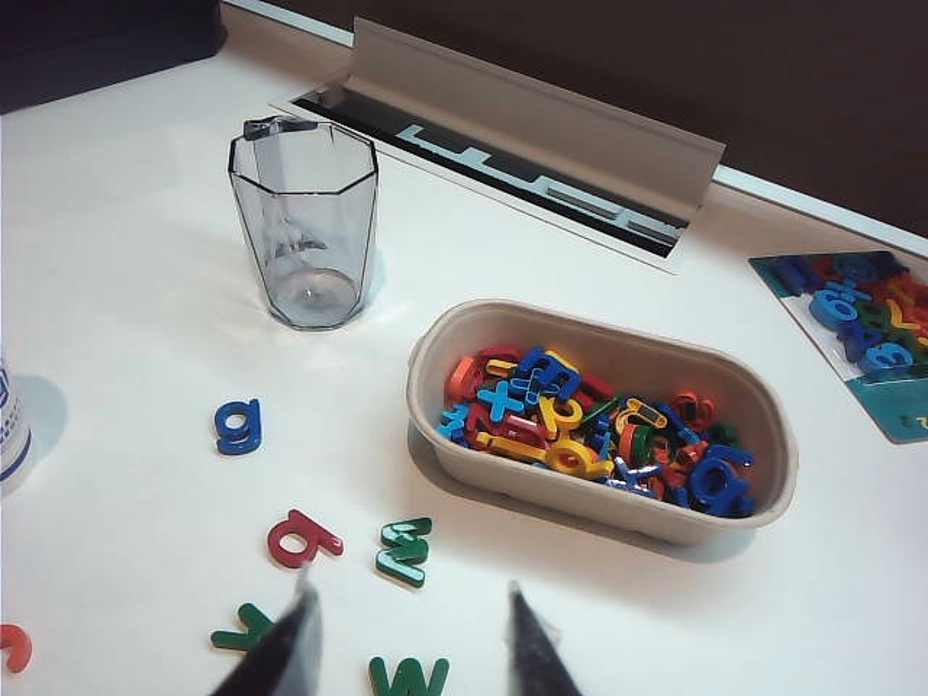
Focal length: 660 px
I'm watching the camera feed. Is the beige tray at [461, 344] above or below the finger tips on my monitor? above
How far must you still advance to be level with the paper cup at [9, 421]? 16.9 centimetres
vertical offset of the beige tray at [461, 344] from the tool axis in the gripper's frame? down by 11.1 centimetres
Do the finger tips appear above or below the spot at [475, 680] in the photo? above
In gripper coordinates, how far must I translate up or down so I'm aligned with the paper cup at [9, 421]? down by 10.2 centimetres
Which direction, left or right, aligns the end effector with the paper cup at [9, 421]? left
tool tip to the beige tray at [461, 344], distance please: 27.7 centimetres
